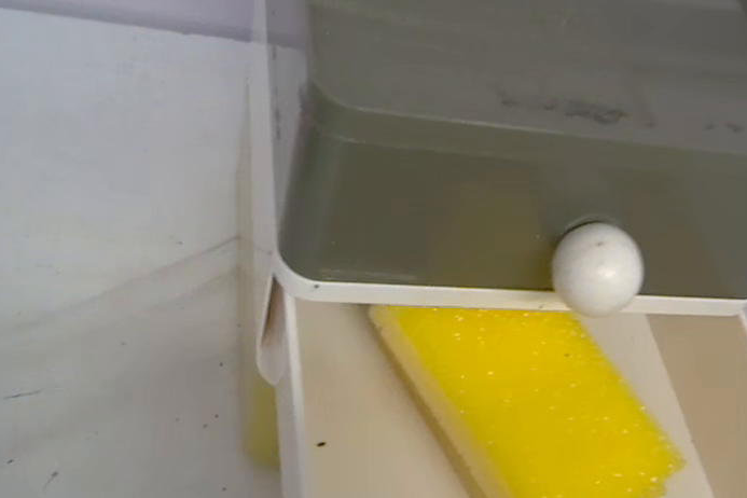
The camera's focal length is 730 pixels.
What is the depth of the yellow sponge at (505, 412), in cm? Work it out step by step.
Physical size ~ 7.3 cm
Edges: (446, 452), (601, 349)
Size in pixels = sqrt((601 - 446)**2 + (452 - 349)**2) = 186 px
Depth = focal length * physical size / size in pixels = 730 * 7.3 / 186 = 28.7 cm
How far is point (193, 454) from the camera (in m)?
0.353
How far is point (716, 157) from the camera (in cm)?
22.5
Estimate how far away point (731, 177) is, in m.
0.233
